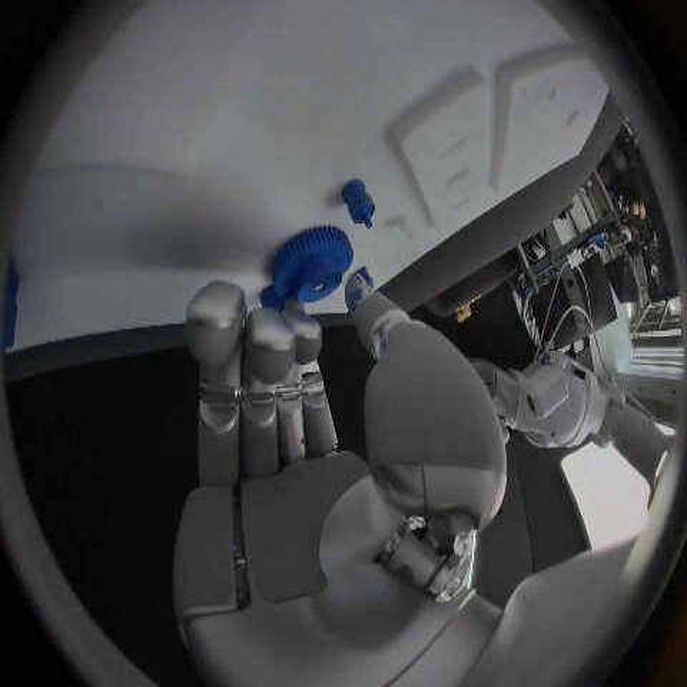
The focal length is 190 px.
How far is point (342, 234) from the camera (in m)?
0.120
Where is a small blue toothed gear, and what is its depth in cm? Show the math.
Pixel: (309, 262)
Opposite edges: (269, 273), (352, 256)
Size in the image = sqrt((352 - 269)**2 + (273 - 256)**2) = 85 px
Actual size ~ 5.7 cm
Distance from the camera = focal length * actual size / size in the image = 190 * 5.7 / 85 = 12.7 cm
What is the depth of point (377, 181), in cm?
9.2
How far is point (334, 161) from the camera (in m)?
0.073
